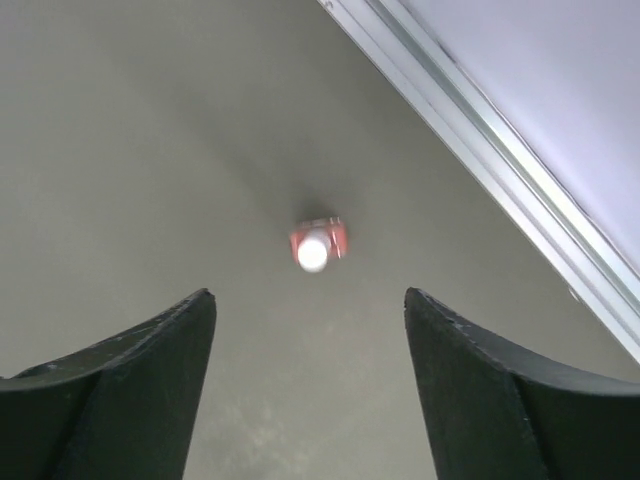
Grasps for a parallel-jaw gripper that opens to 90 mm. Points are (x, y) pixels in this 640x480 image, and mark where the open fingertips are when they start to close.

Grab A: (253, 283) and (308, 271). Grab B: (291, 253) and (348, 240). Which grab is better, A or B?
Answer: B

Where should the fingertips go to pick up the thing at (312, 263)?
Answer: [[323, 210], [324, 277]]

